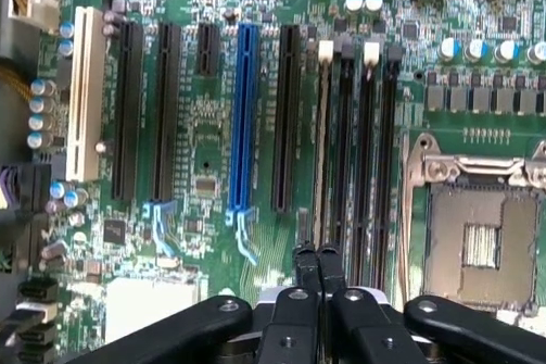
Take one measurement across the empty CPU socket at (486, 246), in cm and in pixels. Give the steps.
Real span ≈ 4.9 cm
Endpoints: (427, 244), (534, 249)
Span in the image = sqrt((534 - 427)^2 + (249 - 244)^2) = 107 px
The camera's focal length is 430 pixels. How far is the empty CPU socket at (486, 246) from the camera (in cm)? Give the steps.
Distance = focal length * real span / span in the image = 430 * 4.9 / 107 = 19.7 cm
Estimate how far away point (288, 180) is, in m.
0.21
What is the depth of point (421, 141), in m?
0.21
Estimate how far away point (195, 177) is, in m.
0.22
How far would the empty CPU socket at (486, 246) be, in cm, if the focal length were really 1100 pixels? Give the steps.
Distance = focal length * real span / span in the image = 1100 * 4.9 / 107 = 50.4 cm
